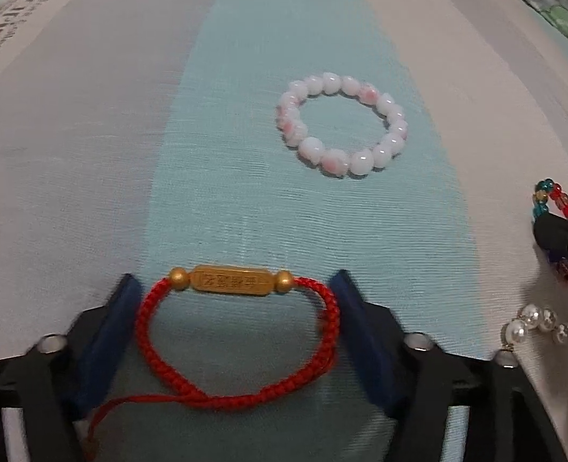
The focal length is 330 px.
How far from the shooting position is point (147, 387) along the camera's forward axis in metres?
0.095

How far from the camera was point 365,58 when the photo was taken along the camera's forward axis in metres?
0.199

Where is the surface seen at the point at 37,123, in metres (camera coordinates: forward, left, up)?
(0.138, 0.135, 0.058)

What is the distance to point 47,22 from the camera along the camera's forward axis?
19.0 cm

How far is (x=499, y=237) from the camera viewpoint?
14.4 cm

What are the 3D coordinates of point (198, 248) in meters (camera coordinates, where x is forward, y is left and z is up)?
(0.121, 0.032, -0.007)

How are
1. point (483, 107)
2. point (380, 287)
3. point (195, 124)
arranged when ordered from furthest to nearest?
point (483, 107) → point (195, 124) → point (380, 287)

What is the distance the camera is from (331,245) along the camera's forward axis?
0.130 m

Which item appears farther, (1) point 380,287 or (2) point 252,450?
(1) point 380,287

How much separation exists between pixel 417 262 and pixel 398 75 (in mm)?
133

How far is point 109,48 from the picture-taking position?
0.174 meters

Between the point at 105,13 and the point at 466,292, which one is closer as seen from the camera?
the point at 466,292

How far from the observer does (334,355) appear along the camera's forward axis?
0.109 m

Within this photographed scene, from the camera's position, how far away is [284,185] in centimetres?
13.9

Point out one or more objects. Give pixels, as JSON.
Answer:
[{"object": "multicoloured bead bracelet", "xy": [554, 205]}]

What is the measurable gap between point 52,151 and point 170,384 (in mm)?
125

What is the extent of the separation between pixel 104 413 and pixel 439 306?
13.3 centimetres

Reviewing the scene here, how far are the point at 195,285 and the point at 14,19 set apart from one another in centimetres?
34.3
